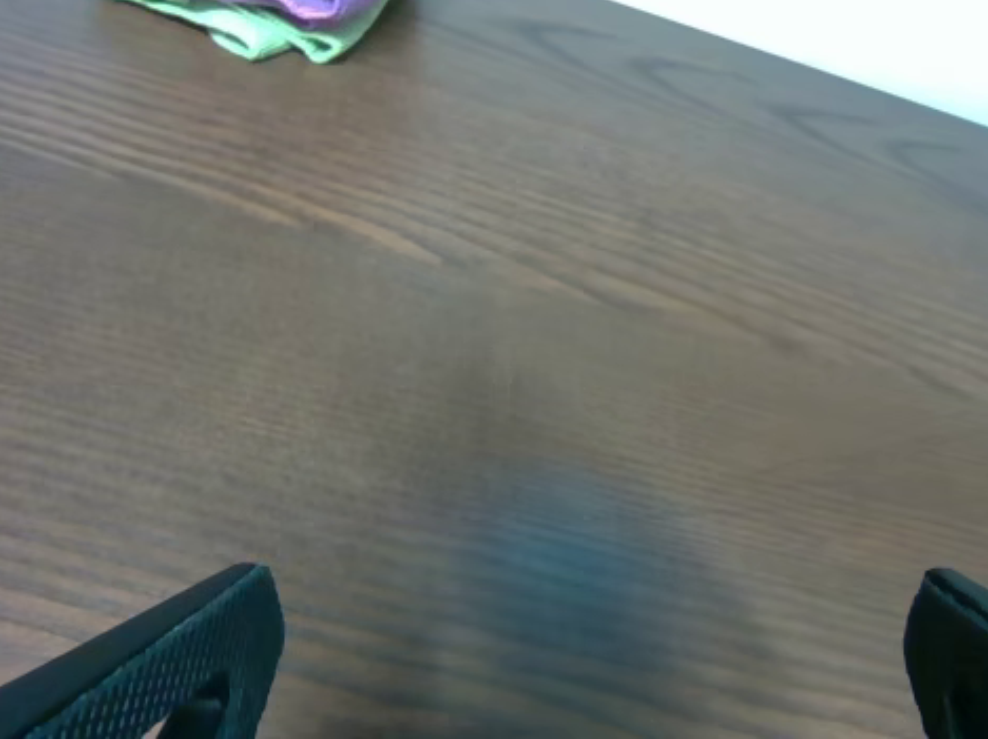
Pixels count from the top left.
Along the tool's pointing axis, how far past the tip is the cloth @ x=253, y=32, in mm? 326
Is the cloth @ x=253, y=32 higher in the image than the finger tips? yes
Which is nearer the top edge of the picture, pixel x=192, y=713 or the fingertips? the fingertips
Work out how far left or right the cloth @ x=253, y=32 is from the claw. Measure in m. 0.18 left
